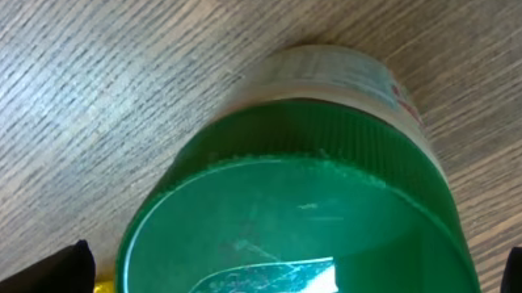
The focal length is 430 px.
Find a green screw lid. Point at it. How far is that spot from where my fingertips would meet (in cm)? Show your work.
Where the fingertips would meet: at (296, 267), depth ~ 9.5 cm
Green screw lid: at (294, 248), depth ~ 7.1 cm
Ahead = object depth - fingertip depth = 7.1 - 9.5 = -2.4 cm
Right of the fingertips ~ 0.0 cm
Down from the fingertips ~ -1.2 cm
Total distance = sqrt(ahead**2 + right**2 + down**2) = sqrt((-2.4)**2 + 0.0**2 + (-1.2)**2) = 2.7 cm
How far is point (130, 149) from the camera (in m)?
0.166
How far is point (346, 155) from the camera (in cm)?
6.8
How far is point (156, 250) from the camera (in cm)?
7.4
